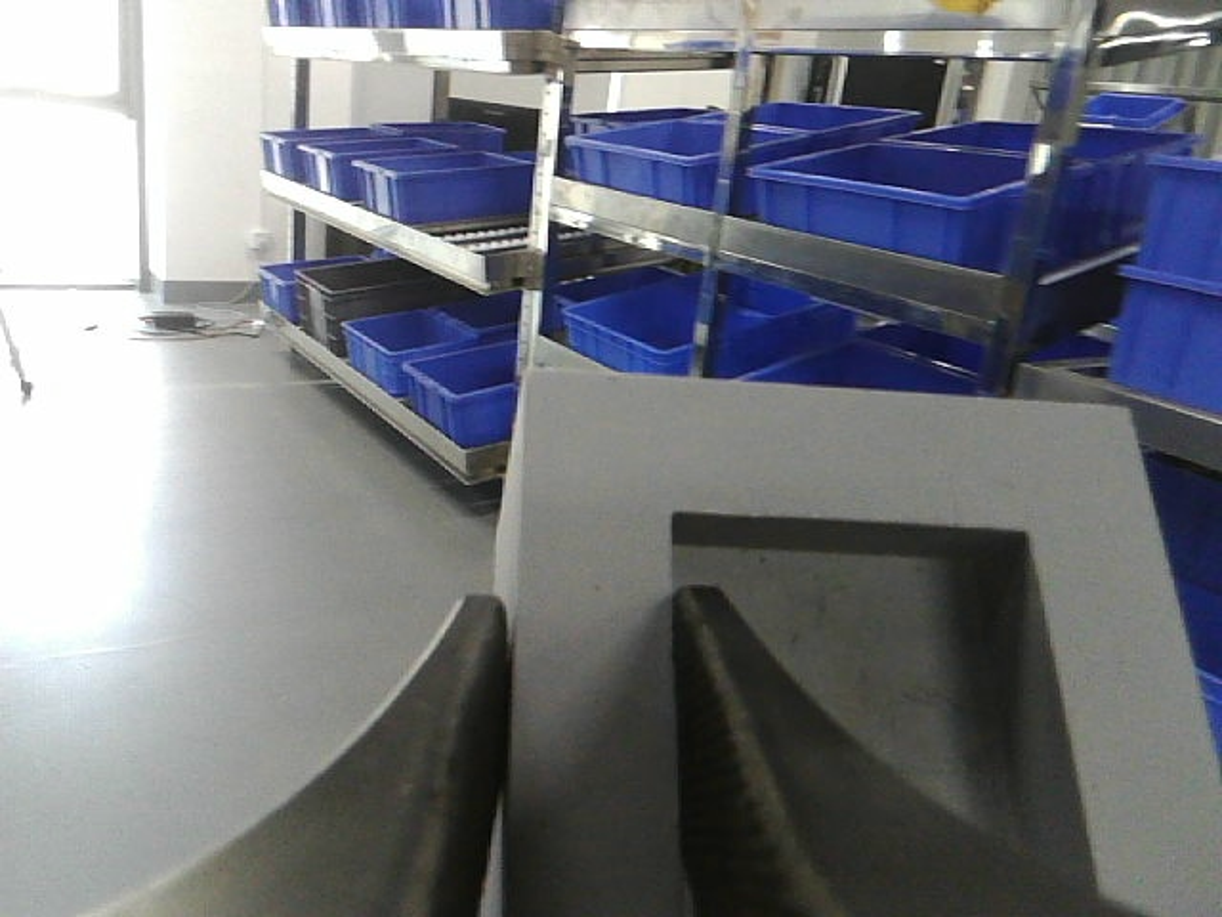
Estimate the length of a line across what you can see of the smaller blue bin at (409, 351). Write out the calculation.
Real size ≈ 43.9 cm
Edges: (350, 362), (474, 340)
Size in the image = √((474 - 350)² + (362 - 340)²) = 126 px
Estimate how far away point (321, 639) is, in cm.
205.1
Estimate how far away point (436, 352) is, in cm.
295.4
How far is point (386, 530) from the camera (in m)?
2.58
